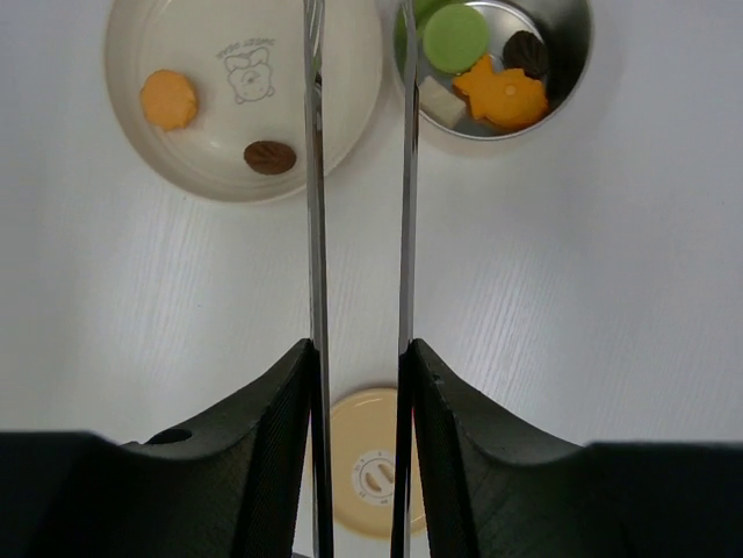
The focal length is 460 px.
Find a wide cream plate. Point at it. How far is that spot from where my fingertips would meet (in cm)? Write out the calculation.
Where the fingertips would meet: at (360, 344), depth ≈ 14.9 cm
Wide cream plate: at (238, 47), depth ≈ 32.8 cm
Ahead = object depth − fingertip depth = 32.8 − 14.9 = 17.9 cm
Right of the fingertips ≈ -9.3 cm
Down from the fingertips ≈ -19.1 cm
Straight-line distance = √(ahead² + right² + down²) = √(17.9² + (-9.3)² + (-19.1)²) = 27.8 cm
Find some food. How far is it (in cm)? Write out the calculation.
Position in the image: (168, 98)
Edge pixels: (142, 87), (195, 114)
Size in pixels = √((195 − 142)² + (114 − 87)²) = 59 px
Physical size ≈ 4.3 cm
Distance from the camera = focal length × physical size / size in pixels = 460 × 4.3 / 59 = 33.5 cm
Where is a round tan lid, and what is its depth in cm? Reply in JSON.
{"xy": [362, 419], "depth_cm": 34.3}
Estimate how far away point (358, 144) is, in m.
0.332
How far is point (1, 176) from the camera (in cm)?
35.6
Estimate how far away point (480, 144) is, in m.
0.324
